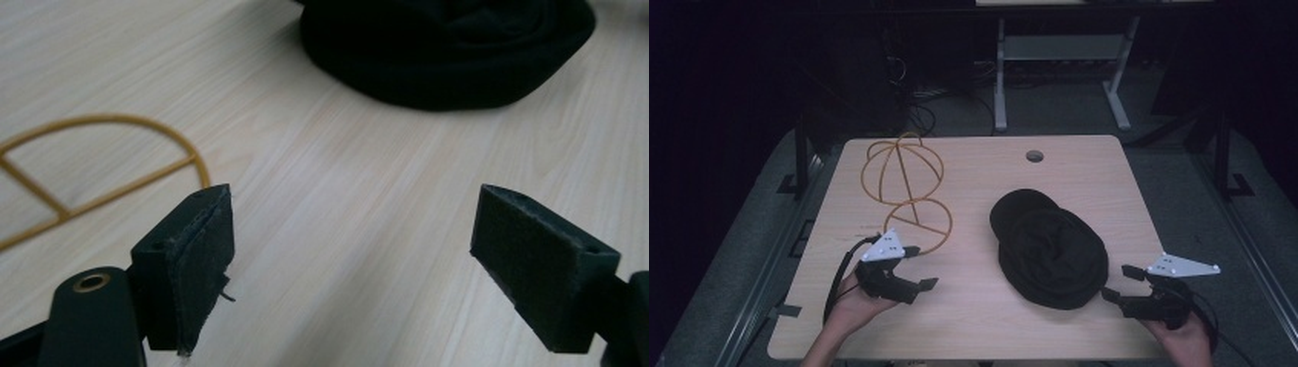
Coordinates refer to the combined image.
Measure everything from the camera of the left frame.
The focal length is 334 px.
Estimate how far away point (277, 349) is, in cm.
15.6
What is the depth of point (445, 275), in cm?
17.9
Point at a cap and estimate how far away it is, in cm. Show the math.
Pixel: (447, 53)
Edges: (310, 55), (571, 55)
Apparent size = 571 - 310 = 261 px
Physical size ≈ 19.5 cm
Depth = focal length * physical size / apparent size = 334 * 19.5 / 261 = 25.0 cm
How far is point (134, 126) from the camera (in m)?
0.230
